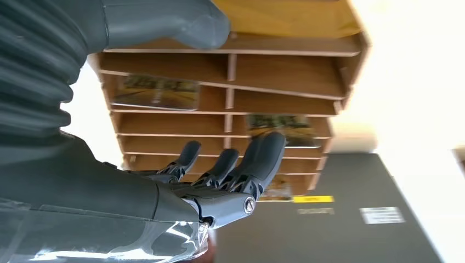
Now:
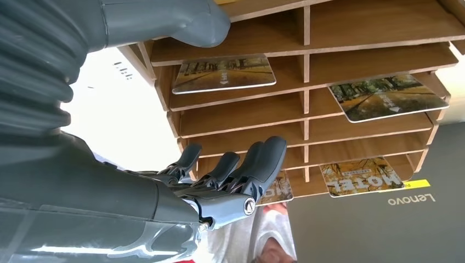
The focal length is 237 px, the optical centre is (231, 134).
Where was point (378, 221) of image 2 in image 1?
[286, 226]
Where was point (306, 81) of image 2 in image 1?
[229, 108]
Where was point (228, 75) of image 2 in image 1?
[162, 95]
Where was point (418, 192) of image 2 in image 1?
[322, 205]
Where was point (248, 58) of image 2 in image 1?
[183, 82]
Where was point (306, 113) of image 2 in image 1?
[227, 132]
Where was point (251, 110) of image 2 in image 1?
[185, 121]
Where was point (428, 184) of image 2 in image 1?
[331, 200]
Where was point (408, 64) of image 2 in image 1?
[306, 109]
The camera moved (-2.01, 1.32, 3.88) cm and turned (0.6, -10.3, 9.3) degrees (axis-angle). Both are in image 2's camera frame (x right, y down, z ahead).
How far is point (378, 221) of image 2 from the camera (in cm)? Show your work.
Same point in image 1: (286, 226)
Lens distortion: small
With the camera's turn undone = (286, 226) rotated by (-0.6, 10.3, -9.3) degrees = (349, 221)
Shift in x = 349 - 378 = -29 px
Pixels from centre = 349 - 231 = 118 px
Depth = (focal length × move right - pixels from centre × move ahead) / shift = (237 × (-2.01) - 118 × 3.88) / (-29) = (-476.37 - 457.84) / (-29) = -934.21 / (-29) = 32.2 cm
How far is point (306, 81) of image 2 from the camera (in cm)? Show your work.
Same point in image 1: (229, 108)
Lens distortion: small
With the camera's turn undone = (229, 108) rotated by (-0.6, 10.3, -9.3) degrees = (268, 107)
Shift in x = 268 - 306 = -38 px
Pixels from centre = 268 - 231 = 37 px
Depth = (focal length × move right - pixels from centre × move ahead) / shift = (237 × (-2.01) - 37 × 3.88) / (-38) = (-476.37 - 143.56) / (-38) = -619.93 / (-38) = 16.3 cm
